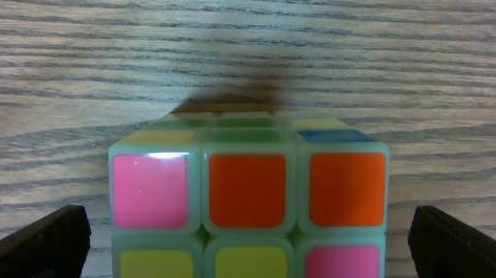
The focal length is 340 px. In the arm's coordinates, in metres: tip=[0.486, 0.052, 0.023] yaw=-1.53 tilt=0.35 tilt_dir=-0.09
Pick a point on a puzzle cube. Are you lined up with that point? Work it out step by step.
Puzzle cube: at (249, 188)
Where the gripper would land: (243, 225)
Offset right in the picture ≈ 0.000 m
Offset up in the picture ≈ 0.020 m
Picture right, in the arm's axes = (cos(yaw), sin(yaw)) = (cos(-1.53), sin(-1.53)) = (0.041, -0.999)
Picture up, in the arm's axes = (-sin(yaw), cos(yaw)) = (0.999, 0.041)
Move = offset right × picture right + offset up × picture up = 0.000 × (0.041, -0.999) + 0.020 × (0.999, 0.041) = (0.020, 0.001) m
New position = tip + move = (0.486, 0.052) + (0.020, 0.001) = (0.506, 0.053) m
Distance to move = √(0.020² + 0.001²) = 0.02002 m
Lined up (within 0.02 m)? 0.02002 ≥ 0.02, so no
